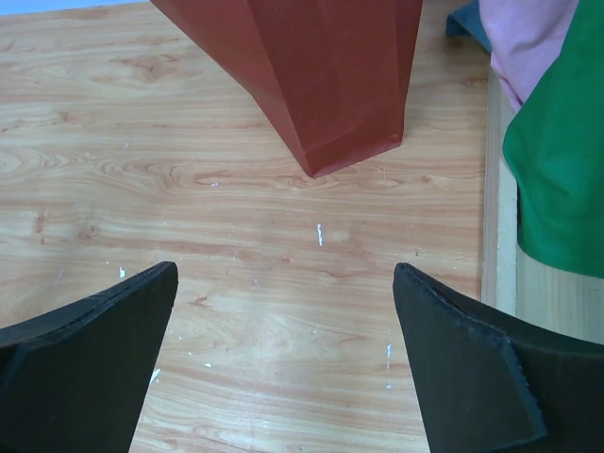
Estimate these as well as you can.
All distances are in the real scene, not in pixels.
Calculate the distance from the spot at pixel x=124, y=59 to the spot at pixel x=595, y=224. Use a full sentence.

From the spot at pixel x=124, y=59 to the spot at pixel x=595, y=224 it is 67.6 centimetres.

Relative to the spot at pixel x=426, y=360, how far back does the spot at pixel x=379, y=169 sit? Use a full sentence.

The camera's distance to the spot at pixel x=379, y=169 is greater than its distance to the spot at pixel x=426, y=360 by 31.8 centimetres.

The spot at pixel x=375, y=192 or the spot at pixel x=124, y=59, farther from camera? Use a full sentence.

Between the spot at pixel x=375, y=192 and the spot at pixel x=124, y=59, the greater distance from the camera belongs to the spot at pixel x=124, y=59.

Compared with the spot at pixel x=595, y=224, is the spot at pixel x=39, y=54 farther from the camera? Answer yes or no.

yes

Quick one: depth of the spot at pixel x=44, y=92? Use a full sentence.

The estimated depth of the spot at pixel x=44, y=92 from the camera is 61.2 centimetres.

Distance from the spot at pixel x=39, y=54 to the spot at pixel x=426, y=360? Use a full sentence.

Taking depth into account, the spot at pixel x=426, y=360 and the spot at pixel x=39, y=54 are 81.6 centimetres apart.

